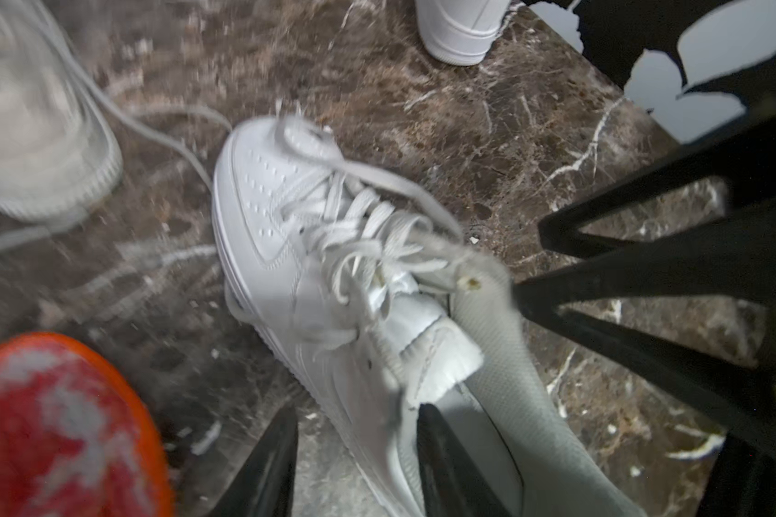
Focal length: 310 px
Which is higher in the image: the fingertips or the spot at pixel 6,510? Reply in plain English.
The fingertips are higher in the image.
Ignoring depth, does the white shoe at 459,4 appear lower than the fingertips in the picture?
No.
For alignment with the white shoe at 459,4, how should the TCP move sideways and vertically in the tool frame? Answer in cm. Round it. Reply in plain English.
10 centimetres right and 15 centimetres up, then it's aligned.
